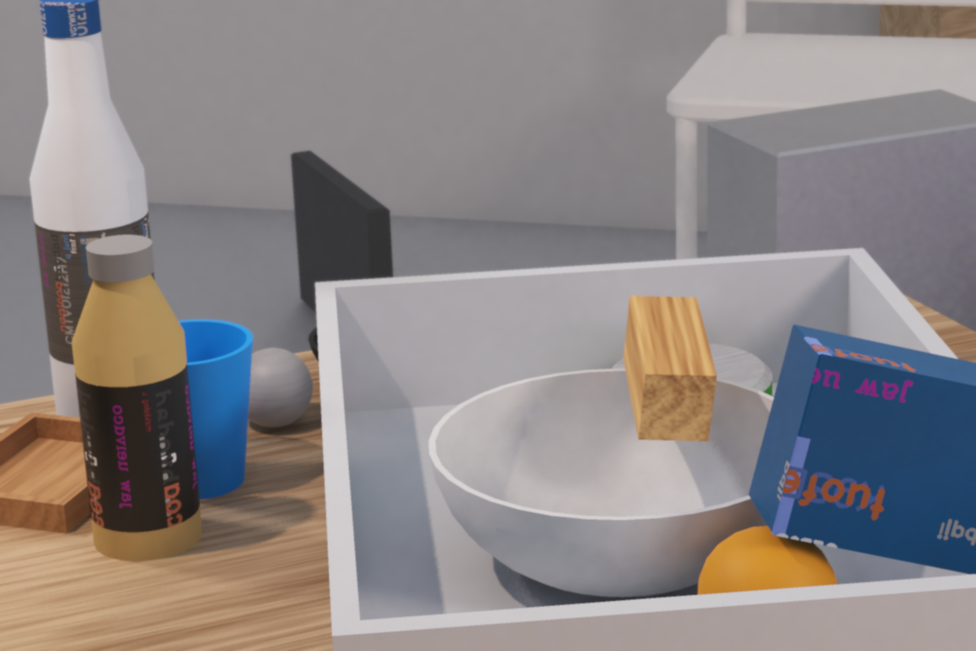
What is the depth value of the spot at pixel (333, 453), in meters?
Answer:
approx. 0.911 meters
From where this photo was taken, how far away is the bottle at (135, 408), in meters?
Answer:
approx. 0.962 meters
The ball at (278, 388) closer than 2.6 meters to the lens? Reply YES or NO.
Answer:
YES
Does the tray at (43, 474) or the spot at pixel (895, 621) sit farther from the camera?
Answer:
the tray at (43, 474)
